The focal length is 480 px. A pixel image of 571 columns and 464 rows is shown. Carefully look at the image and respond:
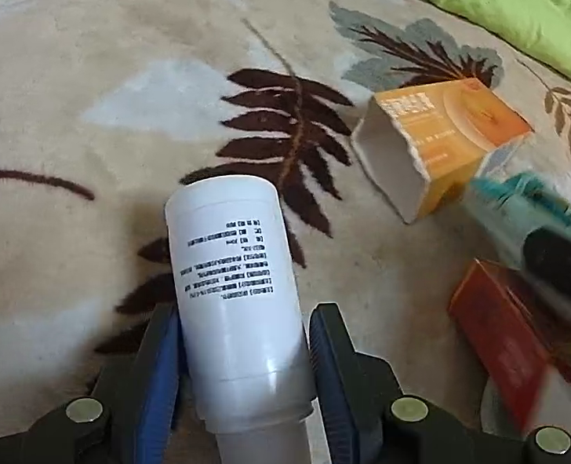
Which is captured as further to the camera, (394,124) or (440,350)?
(394,124)

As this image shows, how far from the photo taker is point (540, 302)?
14.8 centimetres

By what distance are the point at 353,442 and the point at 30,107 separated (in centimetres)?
13.4

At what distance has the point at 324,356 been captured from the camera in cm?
10.2

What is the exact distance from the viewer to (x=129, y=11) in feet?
0.557

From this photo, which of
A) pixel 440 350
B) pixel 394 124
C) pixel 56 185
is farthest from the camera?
pixel 394 124

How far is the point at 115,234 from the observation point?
135 millimetres

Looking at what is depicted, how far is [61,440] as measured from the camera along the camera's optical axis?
0.067 metres

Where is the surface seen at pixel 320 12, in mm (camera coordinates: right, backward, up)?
(23, -275, 134)

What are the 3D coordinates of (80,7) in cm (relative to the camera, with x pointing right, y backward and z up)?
(-7.9, -16.0, 8.6)

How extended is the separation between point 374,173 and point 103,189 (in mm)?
115

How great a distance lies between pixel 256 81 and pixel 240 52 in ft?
0.061

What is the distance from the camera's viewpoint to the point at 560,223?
0.515ft

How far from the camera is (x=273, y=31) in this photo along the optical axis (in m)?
0.233

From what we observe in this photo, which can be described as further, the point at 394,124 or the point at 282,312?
the point at 394,124

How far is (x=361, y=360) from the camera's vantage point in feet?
0.323

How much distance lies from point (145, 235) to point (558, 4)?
467 mm

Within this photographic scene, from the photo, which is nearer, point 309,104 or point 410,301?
point 410,301

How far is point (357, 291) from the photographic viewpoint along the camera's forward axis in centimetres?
17.0

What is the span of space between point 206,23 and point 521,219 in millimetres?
157

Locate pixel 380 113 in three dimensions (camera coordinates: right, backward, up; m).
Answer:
(0.041, -0.198, 0.050)

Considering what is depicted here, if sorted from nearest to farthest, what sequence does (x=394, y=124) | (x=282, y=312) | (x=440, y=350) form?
1. (x=282, y=312)
2. (x=440, y=350)
3. (x=394, y=124)

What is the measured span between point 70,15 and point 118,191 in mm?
78
